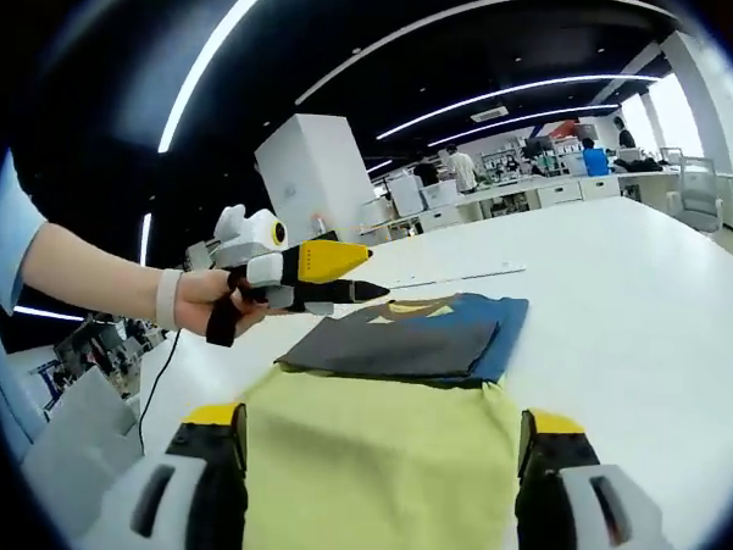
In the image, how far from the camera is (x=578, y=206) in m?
0.639

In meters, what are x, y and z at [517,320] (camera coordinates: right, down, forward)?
(0.167, 0.048, 0.246)

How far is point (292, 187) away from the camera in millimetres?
3021

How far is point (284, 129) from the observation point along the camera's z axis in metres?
2.763

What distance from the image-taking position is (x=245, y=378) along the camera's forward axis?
0.366 meters

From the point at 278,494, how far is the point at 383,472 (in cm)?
9.0

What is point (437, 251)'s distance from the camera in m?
0.711

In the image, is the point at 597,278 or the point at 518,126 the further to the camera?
the point at 518,126

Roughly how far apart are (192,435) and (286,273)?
5.35 inches

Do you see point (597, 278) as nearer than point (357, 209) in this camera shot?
Yes

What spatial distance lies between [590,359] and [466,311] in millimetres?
176

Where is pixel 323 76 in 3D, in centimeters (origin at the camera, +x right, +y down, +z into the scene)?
(-52.4, -232.0, 230.6)

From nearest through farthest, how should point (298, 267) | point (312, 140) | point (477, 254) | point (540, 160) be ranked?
point (298, 267)
point (477, 254)
point (312, 140)
point (540, 160)

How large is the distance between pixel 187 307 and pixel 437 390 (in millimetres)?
251

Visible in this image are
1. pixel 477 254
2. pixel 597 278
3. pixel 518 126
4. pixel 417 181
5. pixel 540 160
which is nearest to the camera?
pixel 597 278

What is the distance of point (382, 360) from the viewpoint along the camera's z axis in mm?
278

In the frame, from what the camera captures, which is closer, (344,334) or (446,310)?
(446,310)

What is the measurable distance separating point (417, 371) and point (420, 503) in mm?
135

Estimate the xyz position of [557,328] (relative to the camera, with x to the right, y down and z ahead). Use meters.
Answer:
(0.198, 0.053, 0.209)

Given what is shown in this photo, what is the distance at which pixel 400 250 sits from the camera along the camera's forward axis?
0.916 metres

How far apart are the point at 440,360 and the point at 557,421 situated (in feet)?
0.557

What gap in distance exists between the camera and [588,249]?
1.108 ft

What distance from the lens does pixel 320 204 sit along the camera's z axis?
2888 mm
